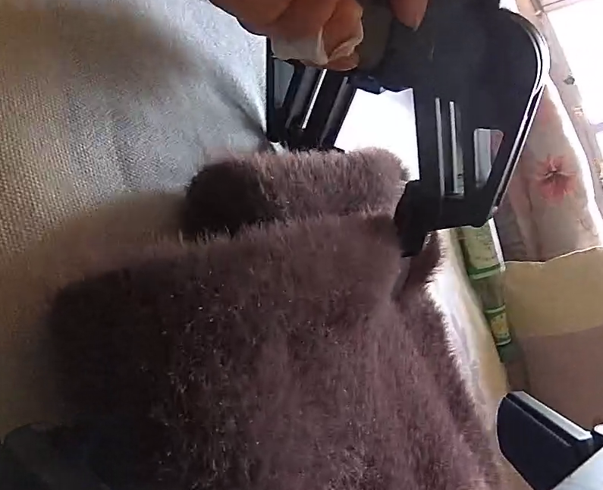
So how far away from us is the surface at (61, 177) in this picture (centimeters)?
14.7
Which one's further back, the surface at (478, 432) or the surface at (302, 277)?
surface at (478, 432)
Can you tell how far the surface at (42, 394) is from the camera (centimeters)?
12.3
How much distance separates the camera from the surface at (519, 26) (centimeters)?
19.9
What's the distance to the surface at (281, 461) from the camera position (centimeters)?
13.7
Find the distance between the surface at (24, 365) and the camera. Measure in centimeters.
12.1
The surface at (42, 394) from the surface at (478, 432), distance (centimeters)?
24.2
